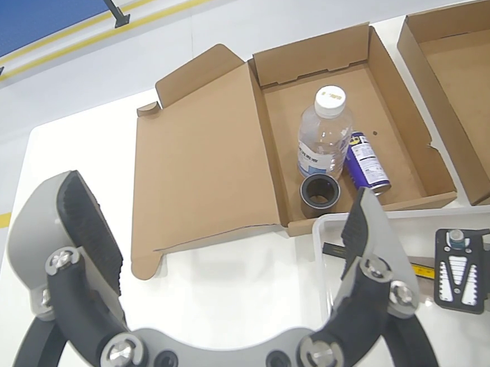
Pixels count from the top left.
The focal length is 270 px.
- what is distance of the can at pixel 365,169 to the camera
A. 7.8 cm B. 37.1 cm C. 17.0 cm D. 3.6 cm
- B. 37.1 cm
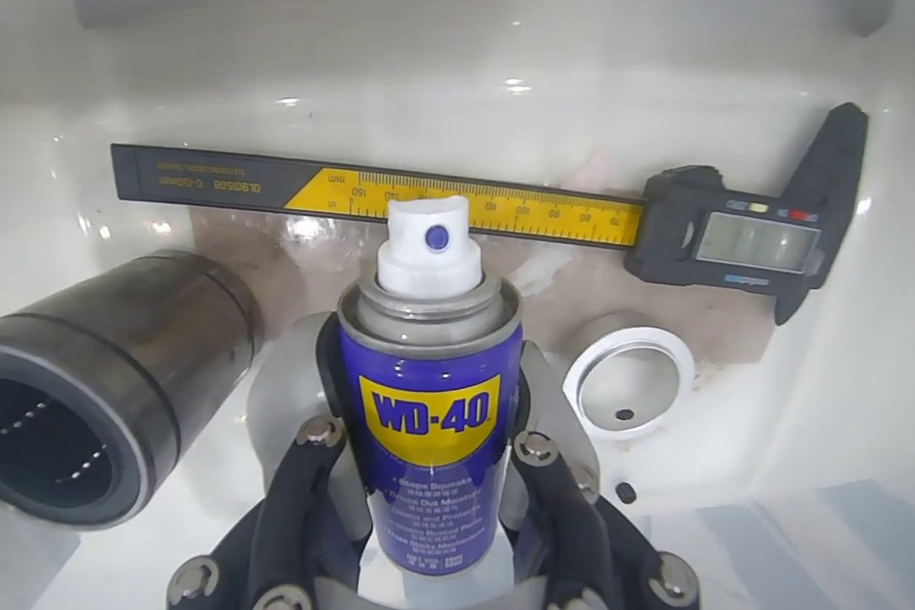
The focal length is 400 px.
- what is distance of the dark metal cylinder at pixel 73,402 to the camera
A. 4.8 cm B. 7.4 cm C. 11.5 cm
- B. 7.4 cm
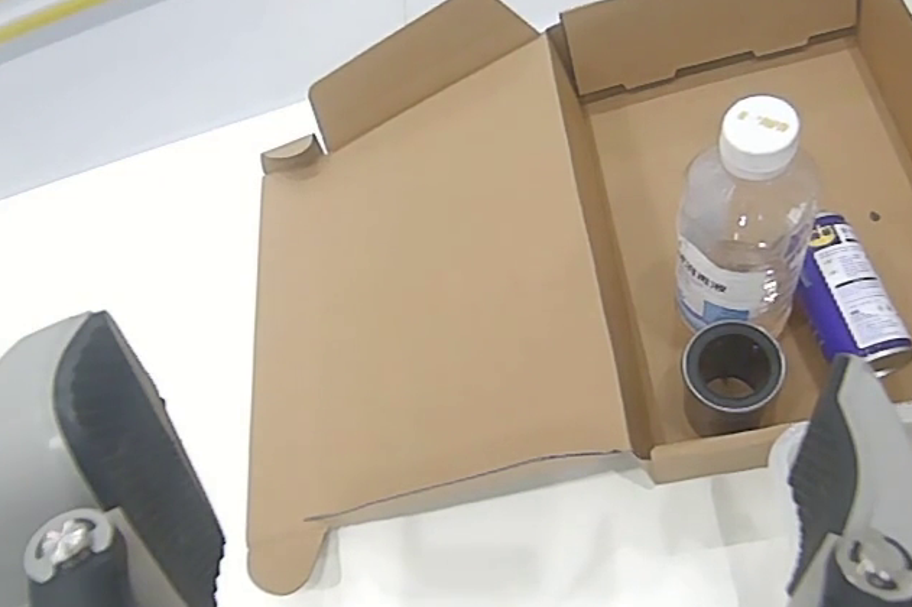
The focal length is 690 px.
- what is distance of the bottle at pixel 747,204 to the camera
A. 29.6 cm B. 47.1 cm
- A. 29.6 cm
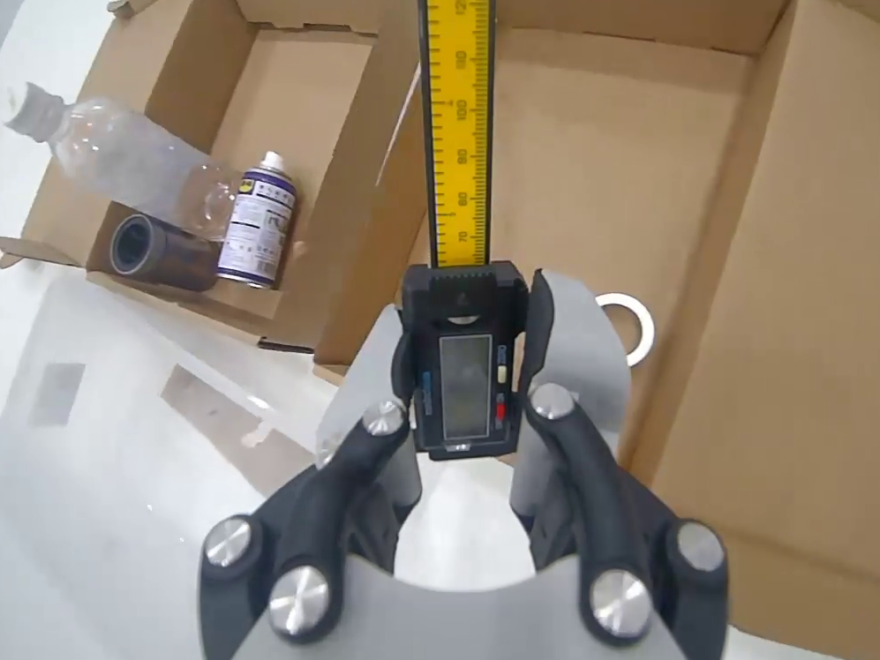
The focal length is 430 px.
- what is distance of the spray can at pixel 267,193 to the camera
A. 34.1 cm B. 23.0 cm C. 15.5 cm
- A. 34.1 cm
